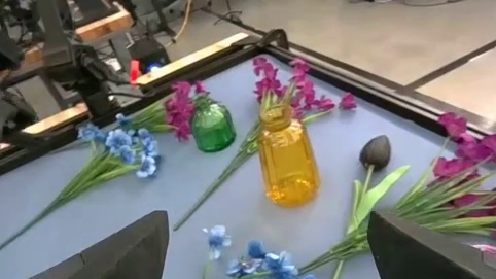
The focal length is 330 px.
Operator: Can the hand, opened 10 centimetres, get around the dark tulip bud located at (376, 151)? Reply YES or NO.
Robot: YES
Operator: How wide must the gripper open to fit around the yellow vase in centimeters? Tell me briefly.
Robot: The yellow vase measures 5.6 centimetres across.
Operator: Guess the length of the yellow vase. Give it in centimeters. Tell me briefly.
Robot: The span of the yellow vase along its longest direction is 11.5 centimetres.
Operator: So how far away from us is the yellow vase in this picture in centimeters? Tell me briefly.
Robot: The distance from the camera to the yellow vase is 36.2 centimetres.
